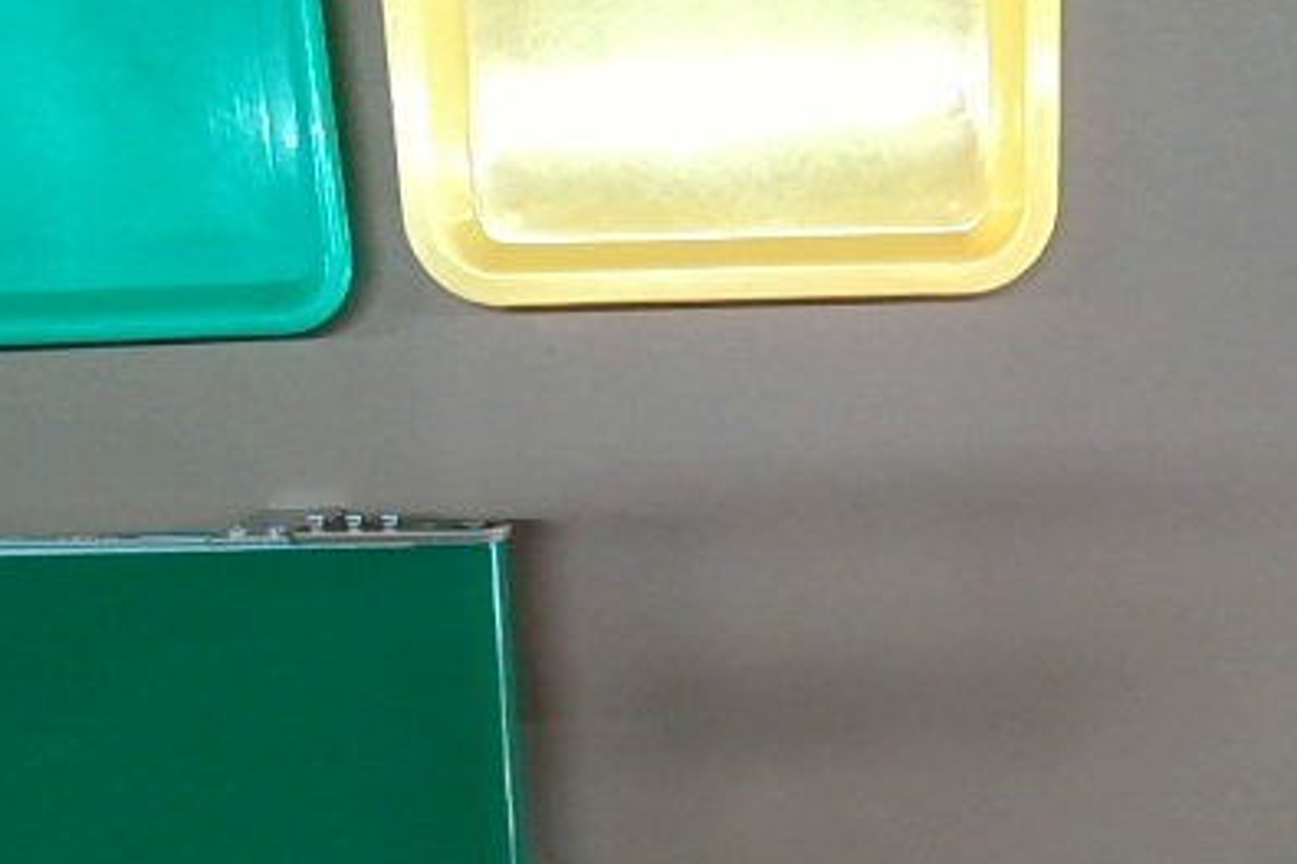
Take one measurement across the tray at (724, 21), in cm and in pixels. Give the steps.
Actual span ≈ 26.3 cm
Opposite edges: (389, 36), (1055, 36)
Span in the image = 1055 − 389 = 666 px
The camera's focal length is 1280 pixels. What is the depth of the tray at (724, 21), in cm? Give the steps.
Distance from the camera = focal length × actual span / span in the image = 1280 × 26.3 / 666 = 50.5 cm
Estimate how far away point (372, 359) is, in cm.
54.5
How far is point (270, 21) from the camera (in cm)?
51.2
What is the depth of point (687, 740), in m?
0.589
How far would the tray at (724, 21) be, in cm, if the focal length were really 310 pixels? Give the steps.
Distance from the camera = focal length × actual span / span in the image = 310 × 26.3 / 666 = 12.2 cm
